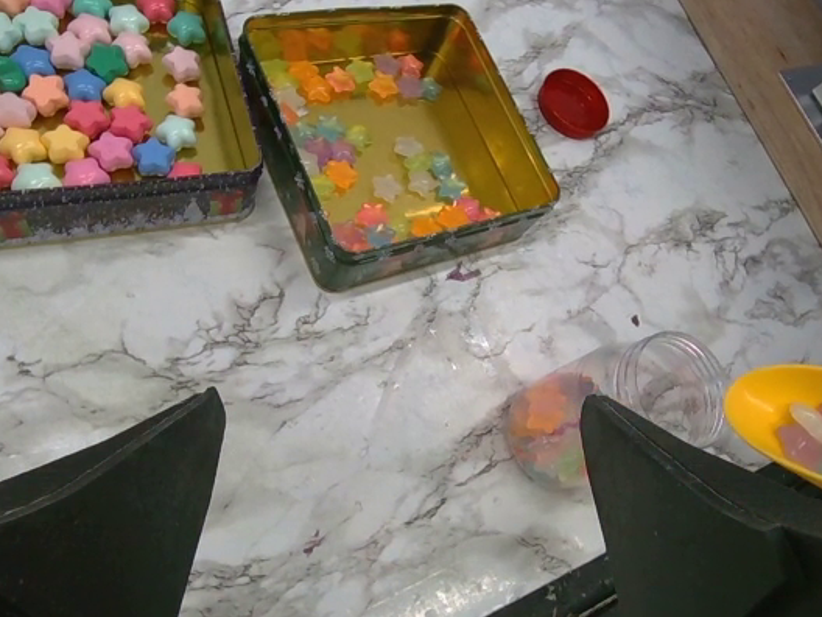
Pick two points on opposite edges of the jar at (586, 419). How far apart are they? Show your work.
Actual span: about 13.5 cm
Edge pixels: (509, 445), (724, 373)
Span in pixels = sqrt((724 - 509)^2 + (445 - 373)^2) = 227 px
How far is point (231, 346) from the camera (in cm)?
35.5
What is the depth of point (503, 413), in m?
0.406
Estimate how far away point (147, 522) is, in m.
0.108
